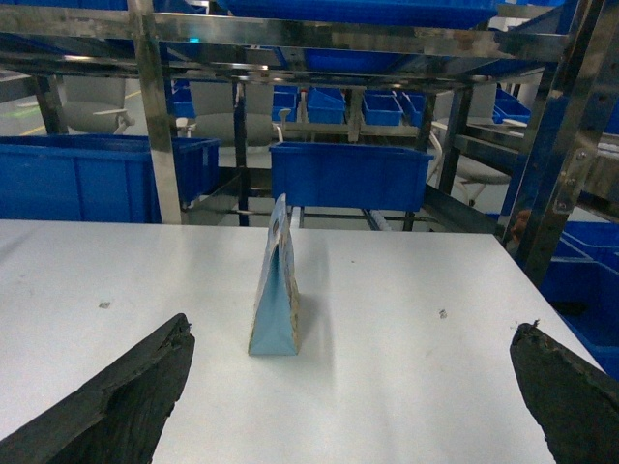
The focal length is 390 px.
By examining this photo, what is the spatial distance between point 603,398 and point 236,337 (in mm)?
432

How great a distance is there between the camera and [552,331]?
50.6 cm

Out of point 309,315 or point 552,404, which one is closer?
point 552,404

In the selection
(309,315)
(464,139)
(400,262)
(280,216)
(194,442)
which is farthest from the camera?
(464,139)

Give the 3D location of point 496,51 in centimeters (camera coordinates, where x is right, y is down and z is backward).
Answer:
(27.9, -29.2, -59.8)

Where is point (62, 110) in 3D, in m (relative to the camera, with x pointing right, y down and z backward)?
(-0.884, -0.446, -1.331)

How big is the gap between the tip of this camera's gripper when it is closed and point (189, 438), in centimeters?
32.3

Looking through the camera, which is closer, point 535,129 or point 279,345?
point 279,345

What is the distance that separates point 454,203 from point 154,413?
1059mm

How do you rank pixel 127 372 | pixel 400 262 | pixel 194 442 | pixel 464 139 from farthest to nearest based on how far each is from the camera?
pixel 464 139 → pixel 400 262 → pixel 194 442 → pixel 127 372

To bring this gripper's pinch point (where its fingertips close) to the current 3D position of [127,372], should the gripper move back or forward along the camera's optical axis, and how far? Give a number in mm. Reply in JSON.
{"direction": "back", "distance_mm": 27}

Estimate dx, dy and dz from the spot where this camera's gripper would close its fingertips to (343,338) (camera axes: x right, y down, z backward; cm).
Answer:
(2.4, 10.0, -37.3)

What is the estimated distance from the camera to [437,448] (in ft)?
1.160

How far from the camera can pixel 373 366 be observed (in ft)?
1.434

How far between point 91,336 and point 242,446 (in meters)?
0.244

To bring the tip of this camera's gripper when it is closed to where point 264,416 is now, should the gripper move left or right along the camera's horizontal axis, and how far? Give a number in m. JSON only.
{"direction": "left", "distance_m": 0.060}

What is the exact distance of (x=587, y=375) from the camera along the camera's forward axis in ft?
0.256

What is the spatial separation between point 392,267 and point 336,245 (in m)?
0.110

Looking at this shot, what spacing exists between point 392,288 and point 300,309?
0.150 m

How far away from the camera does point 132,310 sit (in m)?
0.508

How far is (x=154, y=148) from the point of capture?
2.127 feet

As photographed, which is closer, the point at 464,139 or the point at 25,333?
the point at 25,333

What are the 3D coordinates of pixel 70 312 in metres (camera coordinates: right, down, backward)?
(-0.321, 0.096, -0.499)

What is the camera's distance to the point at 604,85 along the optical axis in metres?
0.612

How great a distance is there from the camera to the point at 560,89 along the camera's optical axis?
0.623 m

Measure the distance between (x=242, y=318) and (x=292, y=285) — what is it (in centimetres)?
8.7

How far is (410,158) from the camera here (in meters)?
1.052
